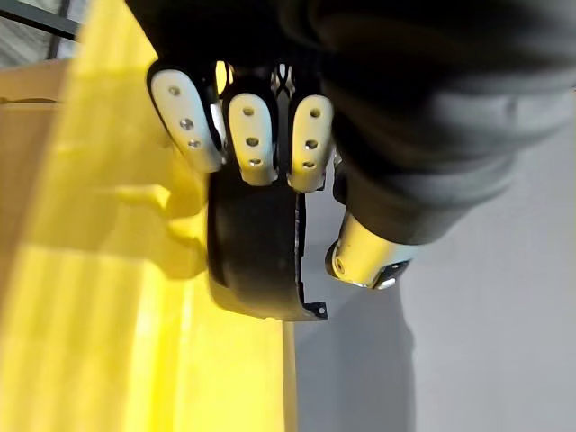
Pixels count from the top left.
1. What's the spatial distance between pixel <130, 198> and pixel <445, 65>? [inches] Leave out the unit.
6.3
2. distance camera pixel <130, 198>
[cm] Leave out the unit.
15.4
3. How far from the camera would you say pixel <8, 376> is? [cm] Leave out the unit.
9.7
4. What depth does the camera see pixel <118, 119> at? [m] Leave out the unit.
0.172
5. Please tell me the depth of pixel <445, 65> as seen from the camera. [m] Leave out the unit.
0.048
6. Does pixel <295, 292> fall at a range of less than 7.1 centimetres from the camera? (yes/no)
no
